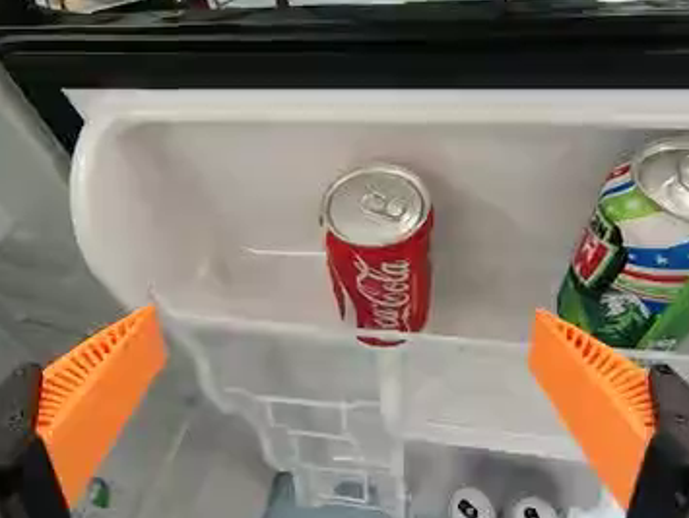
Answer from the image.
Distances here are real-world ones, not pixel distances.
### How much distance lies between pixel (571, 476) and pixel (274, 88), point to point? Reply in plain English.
It comes to 57 centimetres.

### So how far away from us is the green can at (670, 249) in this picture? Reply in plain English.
The camera is 19 centimetres from the green can at (670, 249).

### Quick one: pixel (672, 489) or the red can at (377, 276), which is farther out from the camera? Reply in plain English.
Probably the red can at (377, 276).

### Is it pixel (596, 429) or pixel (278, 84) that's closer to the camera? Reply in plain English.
Closer: pixel (596, 429)

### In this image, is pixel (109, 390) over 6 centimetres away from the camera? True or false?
true

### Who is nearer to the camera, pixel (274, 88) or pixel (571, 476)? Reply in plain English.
Pixel (274, 88) is closer to the camera.

